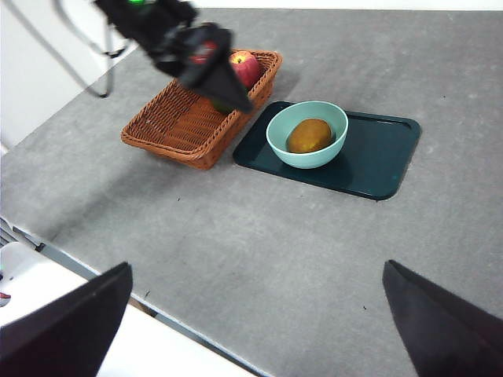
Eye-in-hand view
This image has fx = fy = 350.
do i go right to grab the brown-orange fruit near (308,136)?
A. No
B. Yes
Answer:
B
How far to go forward till I'm level with the brown-orange fruit near (308,136)?
A. 168.0 centimetres
B. 20.0 centimetres
C. 40.7 centimetres
D. 82.7 centimetres
Answer:
C
